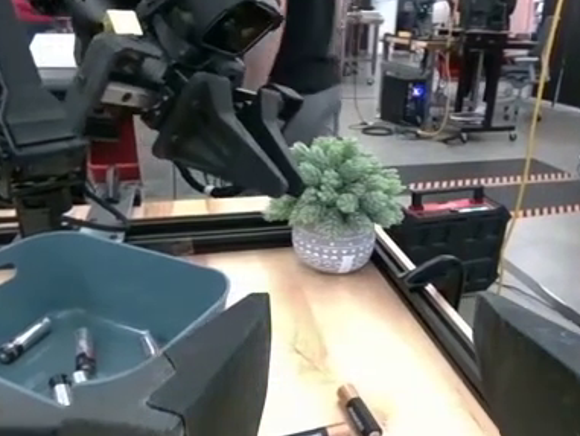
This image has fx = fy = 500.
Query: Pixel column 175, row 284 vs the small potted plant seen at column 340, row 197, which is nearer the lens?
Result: pixel column 175, row 284
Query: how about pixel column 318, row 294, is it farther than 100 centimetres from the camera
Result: No
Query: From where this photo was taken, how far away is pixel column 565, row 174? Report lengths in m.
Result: 3.657
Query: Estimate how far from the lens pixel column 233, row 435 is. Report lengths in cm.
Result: 7.9
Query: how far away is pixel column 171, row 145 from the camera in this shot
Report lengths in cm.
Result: 29.9
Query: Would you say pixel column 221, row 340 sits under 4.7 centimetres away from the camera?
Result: No
